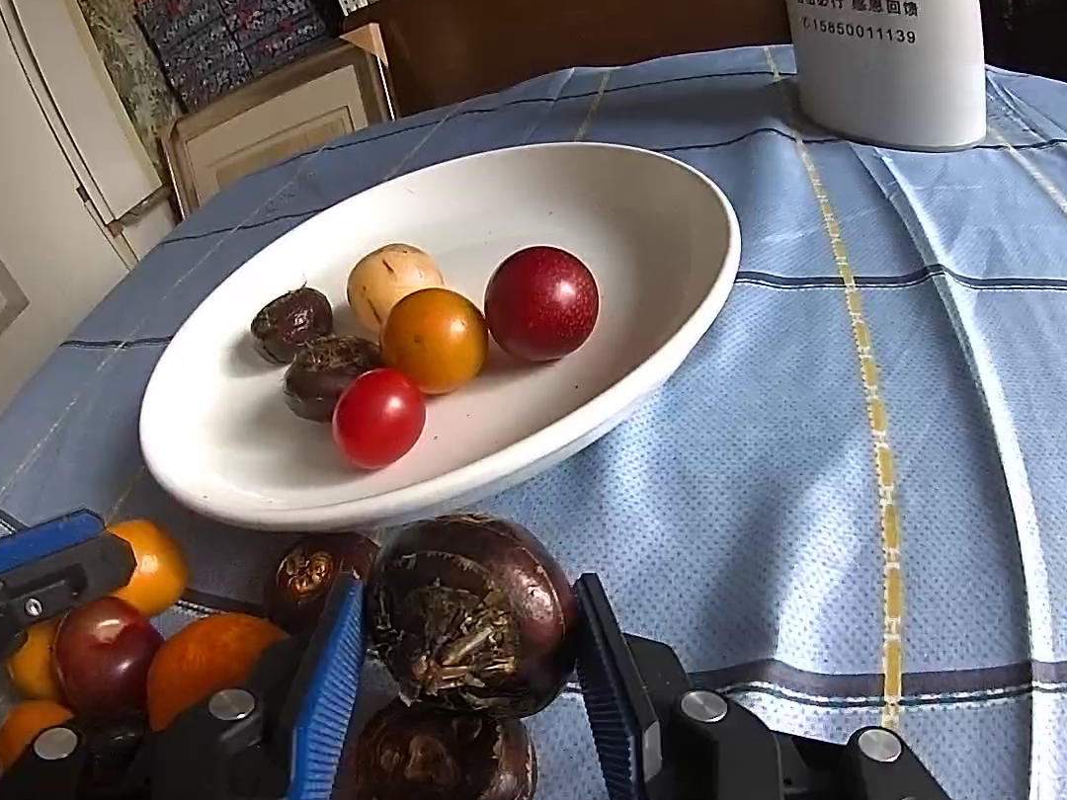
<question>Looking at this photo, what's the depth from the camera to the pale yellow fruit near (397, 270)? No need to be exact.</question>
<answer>about 24 centimeters</answer>
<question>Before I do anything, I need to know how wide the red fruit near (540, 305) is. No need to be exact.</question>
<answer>about 4 centimeters</answer>
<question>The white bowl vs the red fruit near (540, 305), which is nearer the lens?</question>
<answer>the red fruit</answer>
